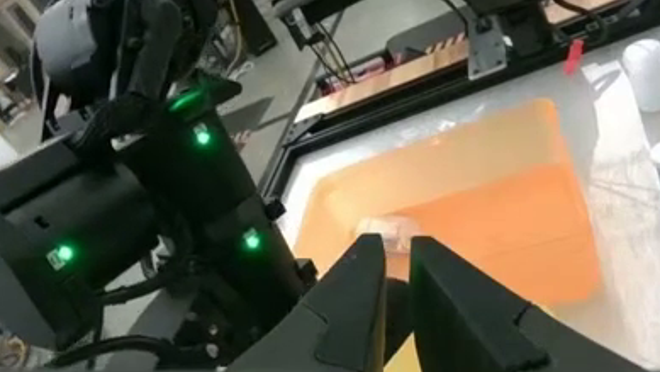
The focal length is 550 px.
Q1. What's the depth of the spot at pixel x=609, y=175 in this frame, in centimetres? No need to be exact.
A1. 46

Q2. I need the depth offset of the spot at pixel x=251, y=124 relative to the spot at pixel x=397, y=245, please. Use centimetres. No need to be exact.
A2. 291

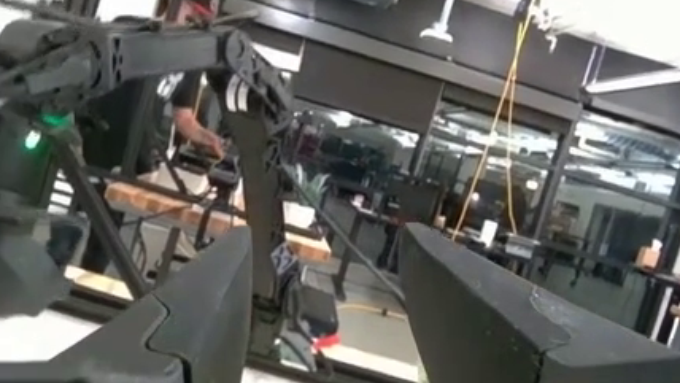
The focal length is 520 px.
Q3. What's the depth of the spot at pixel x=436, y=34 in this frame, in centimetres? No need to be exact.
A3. 382

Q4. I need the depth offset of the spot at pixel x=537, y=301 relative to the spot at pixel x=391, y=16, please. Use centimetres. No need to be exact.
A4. -368

